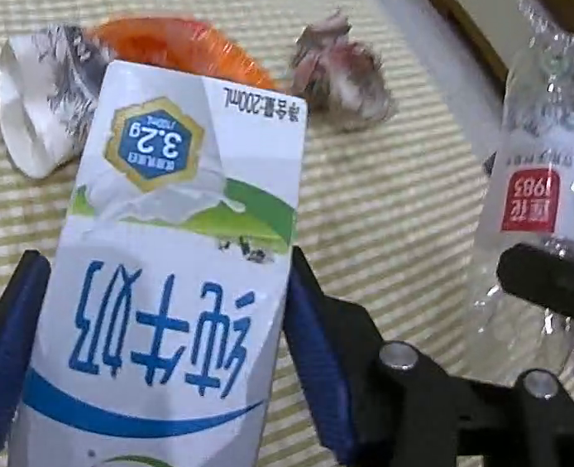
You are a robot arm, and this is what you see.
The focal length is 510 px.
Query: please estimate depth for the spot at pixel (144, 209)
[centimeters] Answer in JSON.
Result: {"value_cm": 10.3}
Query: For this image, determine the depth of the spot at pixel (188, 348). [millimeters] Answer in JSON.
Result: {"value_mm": 101}
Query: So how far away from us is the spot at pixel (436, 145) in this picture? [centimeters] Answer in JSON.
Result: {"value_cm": 39.1}
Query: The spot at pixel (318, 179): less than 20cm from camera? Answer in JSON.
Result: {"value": false}
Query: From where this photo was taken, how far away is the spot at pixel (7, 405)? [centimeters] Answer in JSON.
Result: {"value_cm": 7.6}
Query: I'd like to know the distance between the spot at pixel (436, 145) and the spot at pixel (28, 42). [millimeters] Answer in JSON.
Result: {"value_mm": 304}
